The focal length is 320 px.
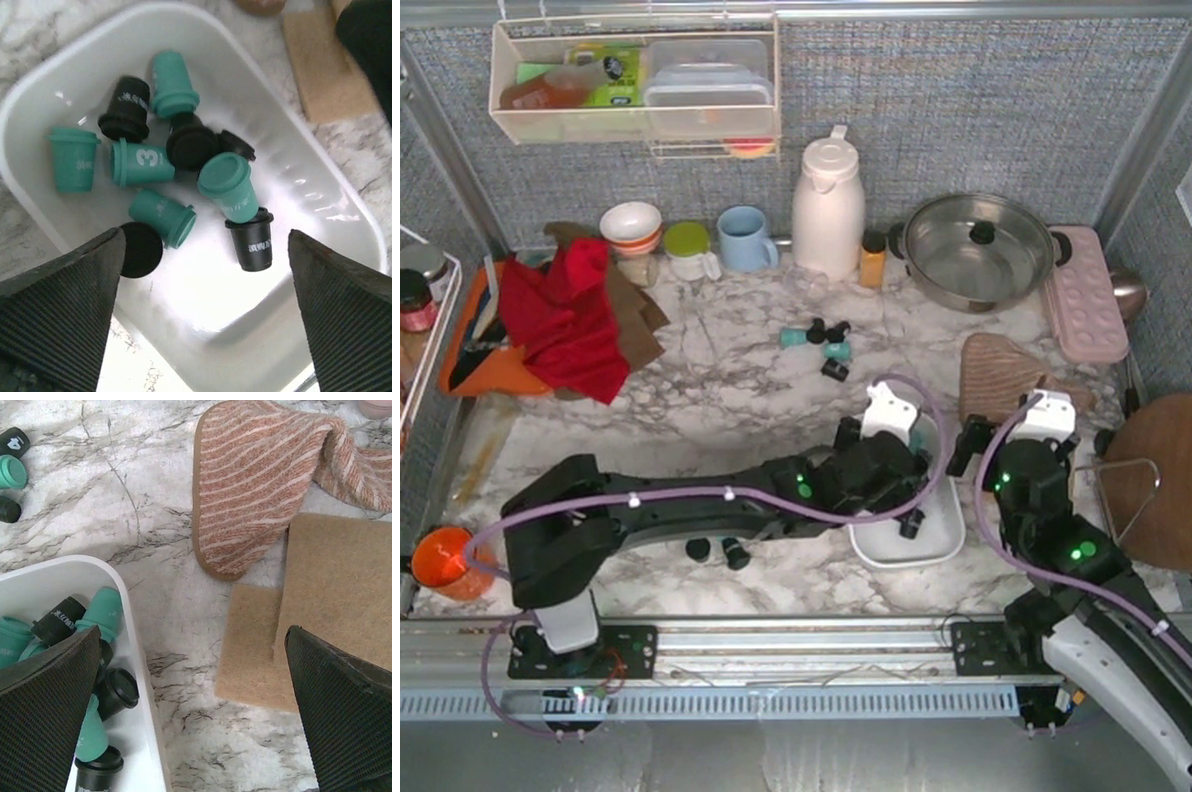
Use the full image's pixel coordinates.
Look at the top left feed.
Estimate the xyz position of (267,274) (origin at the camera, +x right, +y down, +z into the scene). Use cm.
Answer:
(5.7, 6.2, 25.4)

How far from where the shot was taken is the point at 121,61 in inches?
8.89

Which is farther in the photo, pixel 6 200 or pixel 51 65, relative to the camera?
pixel 6 200

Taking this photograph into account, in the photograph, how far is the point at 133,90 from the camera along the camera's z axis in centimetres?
22.9

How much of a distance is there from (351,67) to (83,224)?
25.3cm

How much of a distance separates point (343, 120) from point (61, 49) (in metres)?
0.238

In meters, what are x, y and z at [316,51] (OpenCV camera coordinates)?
(0.101, -0.121, 0.263)

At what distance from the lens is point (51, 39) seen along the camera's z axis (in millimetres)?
251

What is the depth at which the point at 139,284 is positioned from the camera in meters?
0.241

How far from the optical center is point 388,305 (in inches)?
2.54

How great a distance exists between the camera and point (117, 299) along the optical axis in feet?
0.648

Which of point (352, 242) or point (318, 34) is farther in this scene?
point (318, 34)

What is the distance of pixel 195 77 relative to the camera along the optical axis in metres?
0.257

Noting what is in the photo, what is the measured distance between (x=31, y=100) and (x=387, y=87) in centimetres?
18.7

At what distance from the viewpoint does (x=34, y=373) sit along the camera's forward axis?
0.253ft

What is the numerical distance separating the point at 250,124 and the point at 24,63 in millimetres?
180

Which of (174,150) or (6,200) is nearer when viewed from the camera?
(174,150)
